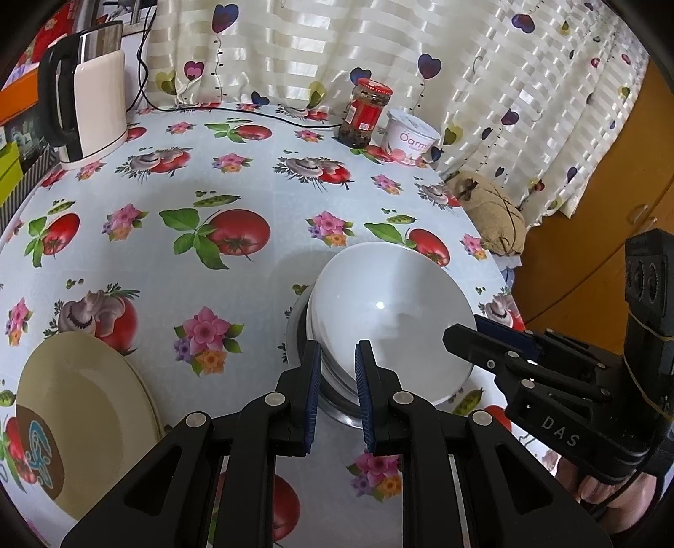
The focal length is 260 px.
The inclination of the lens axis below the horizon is 50°.
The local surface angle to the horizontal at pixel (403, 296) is 50°.
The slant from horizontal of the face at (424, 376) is 47°.
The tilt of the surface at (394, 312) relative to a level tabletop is 28°.
